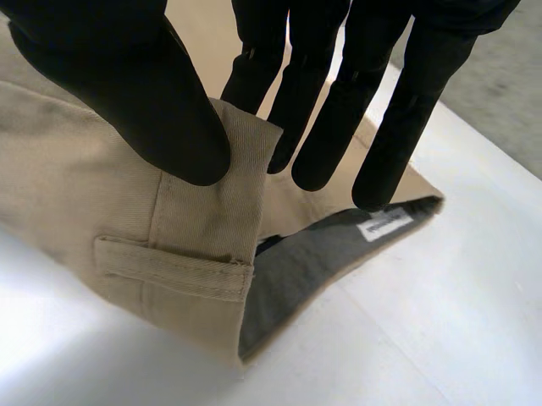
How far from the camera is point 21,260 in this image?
0.168 m

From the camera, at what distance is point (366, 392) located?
0.190 m

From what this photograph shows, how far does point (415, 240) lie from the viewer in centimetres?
28.6

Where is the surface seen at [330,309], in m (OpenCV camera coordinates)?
(0.040, 0.069, 0.212)

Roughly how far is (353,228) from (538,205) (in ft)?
1.304

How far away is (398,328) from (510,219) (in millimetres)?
286

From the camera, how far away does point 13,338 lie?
152 mm

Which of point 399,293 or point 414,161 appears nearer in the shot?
point 399,293

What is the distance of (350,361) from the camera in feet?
0.646

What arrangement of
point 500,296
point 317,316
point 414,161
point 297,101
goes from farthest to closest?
point 414,161 → point 500,296 → point 317,316 → point 297,101

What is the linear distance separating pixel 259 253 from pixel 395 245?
12.2 centimetres

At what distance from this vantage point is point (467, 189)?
0.408 meters

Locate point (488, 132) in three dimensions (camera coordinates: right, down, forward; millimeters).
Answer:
(402, -124, 603)

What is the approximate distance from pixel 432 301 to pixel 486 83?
0.511m

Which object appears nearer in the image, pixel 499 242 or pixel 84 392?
pixel 84 392

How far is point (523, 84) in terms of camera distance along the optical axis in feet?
1.809

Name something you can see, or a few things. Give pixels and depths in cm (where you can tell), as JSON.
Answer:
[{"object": "small white label", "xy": [383, 225], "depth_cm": 28.1}, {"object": "waistband", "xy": [212, 194]}]

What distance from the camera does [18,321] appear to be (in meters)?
0.155
